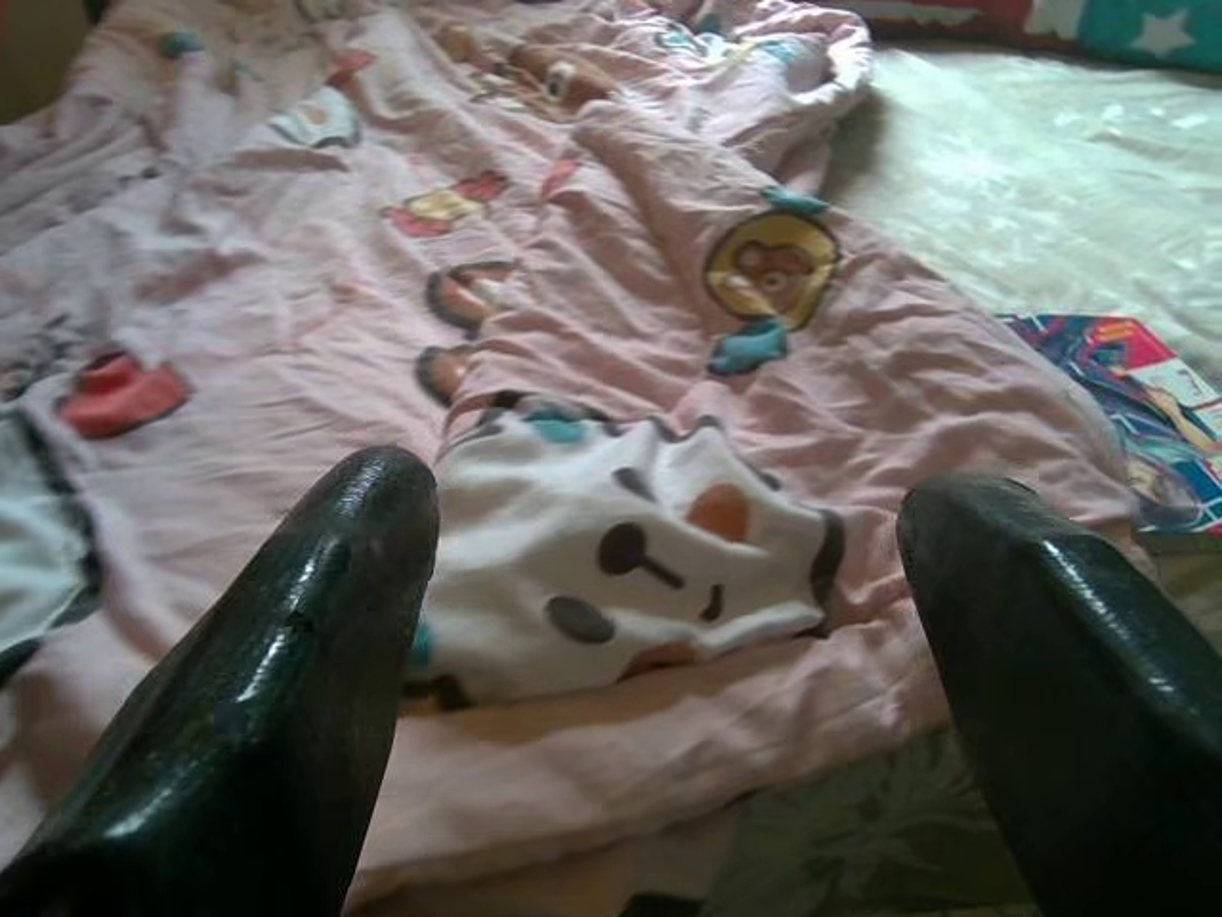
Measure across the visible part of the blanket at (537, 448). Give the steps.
True span ≈ 49.9 cm
Opposite edges: (48, 448), (1116, 448)
Apparent span = 1116 - 48 = 1068 px
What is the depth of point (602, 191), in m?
0.497
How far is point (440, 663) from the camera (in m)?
0.264
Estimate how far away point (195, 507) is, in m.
0.361
